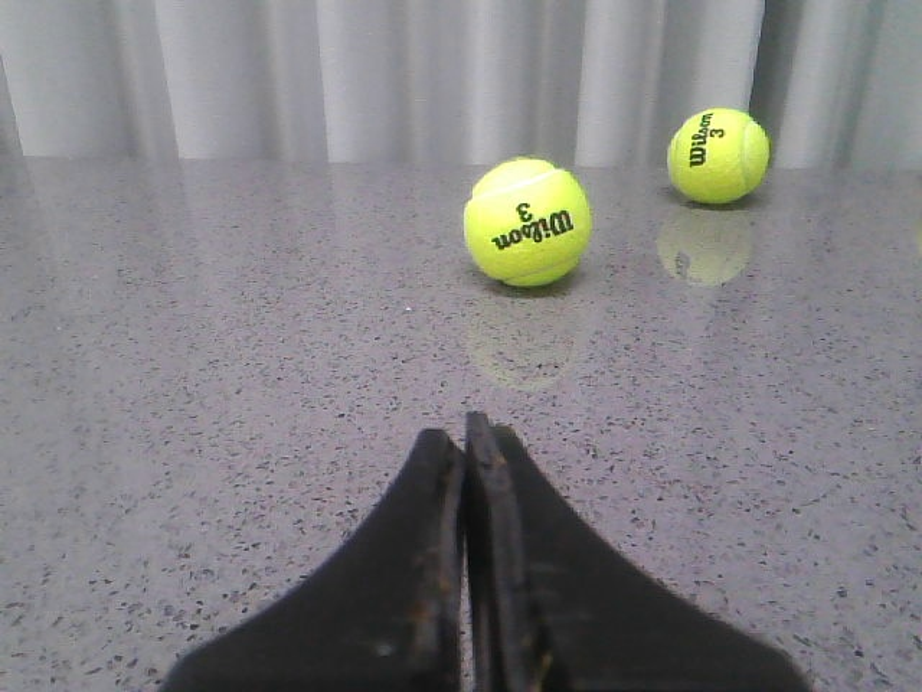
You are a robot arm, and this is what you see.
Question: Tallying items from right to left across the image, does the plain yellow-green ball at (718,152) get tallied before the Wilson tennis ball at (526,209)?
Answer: yes

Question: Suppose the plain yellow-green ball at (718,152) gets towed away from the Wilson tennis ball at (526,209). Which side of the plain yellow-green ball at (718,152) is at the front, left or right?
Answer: right

